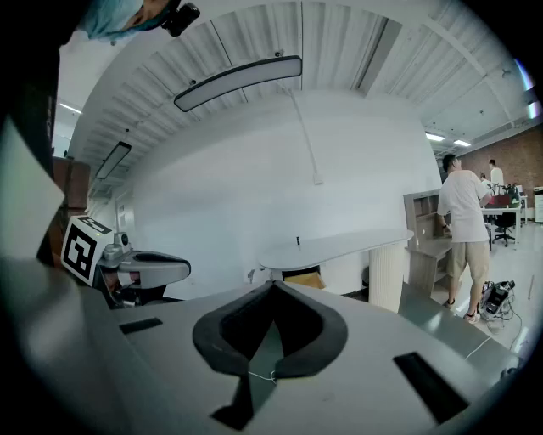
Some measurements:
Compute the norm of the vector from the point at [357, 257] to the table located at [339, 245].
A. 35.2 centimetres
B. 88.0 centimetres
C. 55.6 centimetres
C.

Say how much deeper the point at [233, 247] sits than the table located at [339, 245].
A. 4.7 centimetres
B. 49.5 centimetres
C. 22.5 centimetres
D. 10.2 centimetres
B.

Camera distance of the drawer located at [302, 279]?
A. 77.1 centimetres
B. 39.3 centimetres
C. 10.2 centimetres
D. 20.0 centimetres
A.

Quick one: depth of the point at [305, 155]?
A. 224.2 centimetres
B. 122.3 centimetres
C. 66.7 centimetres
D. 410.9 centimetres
B.

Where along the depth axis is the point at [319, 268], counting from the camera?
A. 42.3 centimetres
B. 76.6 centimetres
B.

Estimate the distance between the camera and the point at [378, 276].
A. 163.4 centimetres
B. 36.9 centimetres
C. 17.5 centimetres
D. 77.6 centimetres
D.

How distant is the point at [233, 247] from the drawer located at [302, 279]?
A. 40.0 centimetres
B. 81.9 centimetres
B.

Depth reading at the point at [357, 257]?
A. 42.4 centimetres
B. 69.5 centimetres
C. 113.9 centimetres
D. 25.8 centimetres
C.

